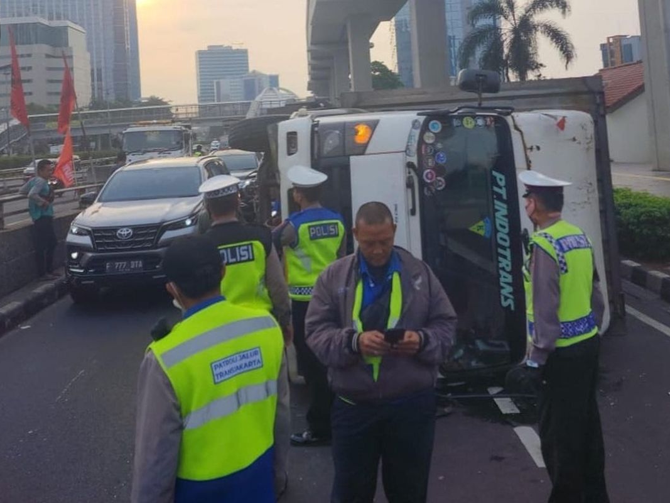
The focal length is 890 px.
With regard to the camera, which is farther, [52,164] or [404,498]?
[52,164]

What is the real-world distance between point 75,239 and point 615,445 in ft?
25.2

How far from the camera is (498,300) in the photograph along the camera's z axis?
6347 mm

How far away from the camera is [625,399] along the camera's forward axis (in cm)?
656

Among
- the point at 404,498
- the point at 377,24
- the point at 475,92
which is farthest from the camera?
the point at 377,24

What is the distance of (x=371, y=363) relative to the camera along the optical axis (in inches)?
139

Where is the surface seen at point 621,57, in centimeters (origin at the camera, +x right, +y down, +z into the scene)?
(2484, -1680, 7725)

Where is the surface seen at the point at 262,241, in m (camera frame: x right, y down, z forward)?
(-0.39, -0.06, 4.84)

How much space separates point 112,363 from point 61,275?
17.7 feet

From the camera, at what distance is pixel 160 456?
8.46ft

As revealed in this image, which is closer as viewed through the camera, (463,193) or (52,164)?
(463,193)

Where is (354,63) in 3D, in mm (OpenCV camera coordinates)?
(835, -8044, 38190)

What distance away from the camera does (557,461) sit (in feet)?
13.7

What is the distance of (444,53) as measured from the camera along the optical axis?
32.1 meters

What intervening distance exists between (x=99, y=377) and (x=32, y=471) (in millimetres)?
2269

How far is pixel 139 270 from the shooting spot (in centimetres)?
1099

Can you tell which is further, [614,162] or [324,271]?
[614,162]

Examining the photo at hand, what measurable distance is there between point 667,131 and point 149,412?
2859 centimetres

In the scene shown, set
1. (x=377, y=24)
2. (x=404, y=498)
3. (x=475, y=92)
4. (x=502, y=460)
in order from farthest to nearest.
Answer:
(x=377, y=24), (x=475, y=92), (x=502, y=460), (x=404, y=498)

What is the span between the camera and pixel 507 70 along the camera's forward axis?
41.4 m

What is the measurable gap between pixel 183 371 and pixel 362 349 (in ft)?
3.30

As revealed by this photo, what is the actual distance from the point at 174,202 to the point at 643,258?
644cm

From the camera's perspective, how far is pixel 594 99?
26.3ft
